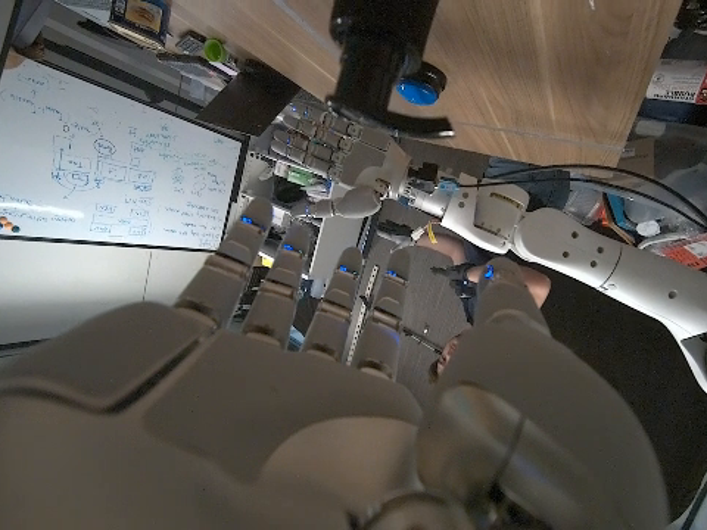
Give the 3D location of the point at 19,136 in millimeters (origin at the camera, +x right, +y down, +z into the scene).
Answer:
(-1479, -529, 1608)

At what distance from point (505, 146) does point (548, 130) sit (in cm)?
18.1

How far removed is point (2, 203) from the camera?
1.636m

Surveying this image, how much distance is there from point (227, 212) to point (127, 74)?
88.7 centimetres

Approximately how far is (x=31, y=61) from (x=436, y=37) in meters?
1.973

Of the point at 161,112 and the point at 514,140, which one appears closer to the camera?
the point at 514,140

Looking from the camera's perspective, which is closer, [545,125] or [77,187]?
[545,125]

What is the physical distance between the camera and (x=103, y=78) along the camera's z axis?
1.794m

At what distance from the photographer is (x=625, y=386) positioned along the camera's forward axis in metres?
1.599

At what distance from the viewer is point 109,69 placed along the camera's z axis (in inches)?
71.01

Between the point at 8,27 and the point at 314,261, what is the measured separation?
1.643m

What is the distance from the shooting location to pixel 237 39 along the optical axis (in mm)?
693

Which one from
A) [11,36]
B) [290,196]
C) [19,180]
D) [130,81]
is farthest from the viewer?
[290,196]

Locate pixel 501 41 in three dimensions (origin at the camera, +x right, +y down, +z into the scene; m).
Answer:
(0.176, -0.244, 0.379)

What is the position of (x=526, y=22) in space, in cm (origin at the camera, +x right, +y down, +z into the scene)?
(18.1, -23.3, 33.2)

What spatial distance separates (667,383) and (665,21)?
1.970 metres

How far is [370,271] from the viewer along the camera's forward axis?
95.62 inches

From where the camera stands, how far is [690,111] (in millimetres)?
1149

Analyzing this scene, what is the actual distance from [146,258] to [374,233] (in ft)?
5.218

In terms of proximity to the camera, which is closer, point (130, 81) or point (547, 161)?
point (547, 161)

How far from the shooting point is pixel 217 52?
864 millimetres

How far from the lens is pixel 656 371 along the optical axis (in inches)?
60.73

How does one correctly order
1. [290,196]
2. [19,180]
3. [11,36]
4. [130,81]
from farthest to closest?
[290,196] → [130,81] → [19,180] → [11,36]
